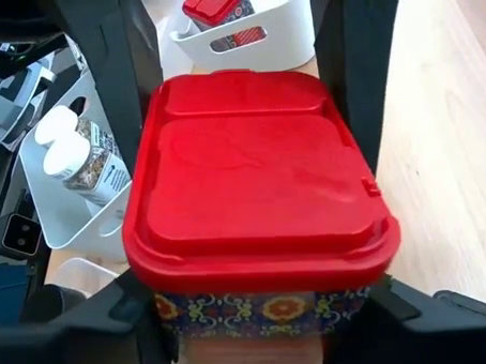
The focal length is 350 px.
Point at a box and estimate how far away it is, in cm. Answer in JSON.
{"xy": [262, 226], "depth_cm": 5.6}
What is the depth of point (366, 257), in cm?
5.5
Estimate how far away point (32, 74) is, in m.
1.632
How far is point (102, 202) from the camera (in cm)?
33.6
